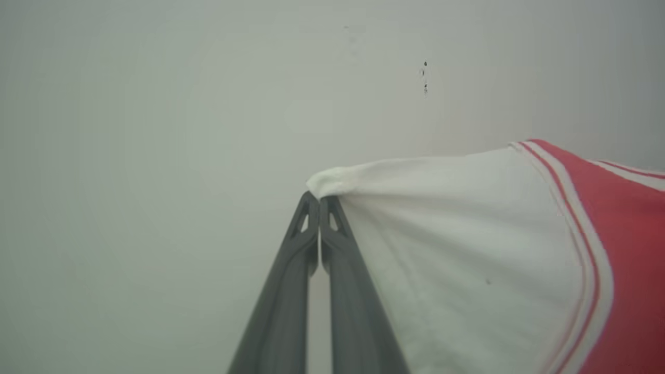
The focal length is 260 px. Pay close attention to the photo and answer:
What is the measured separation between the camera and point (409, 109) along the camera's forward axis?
56.0 centimetres

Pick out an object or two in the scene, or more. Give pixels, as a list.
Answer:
- plain pale wall (156, 130)
